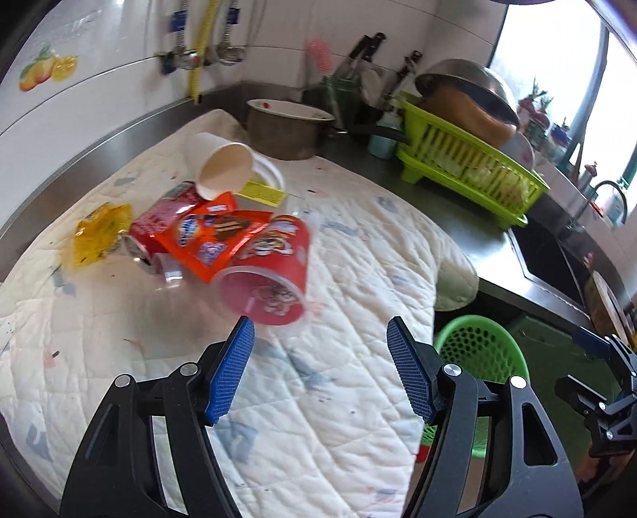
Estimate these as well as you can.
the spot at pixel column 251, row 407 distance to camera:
7.2in
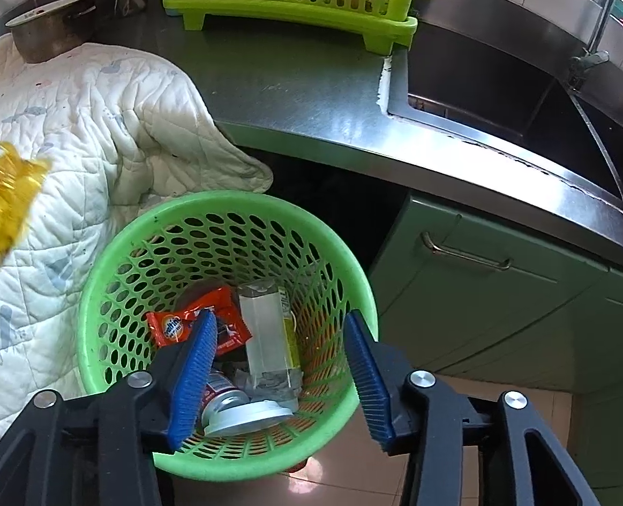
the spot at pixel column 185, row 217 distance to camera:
12.8in
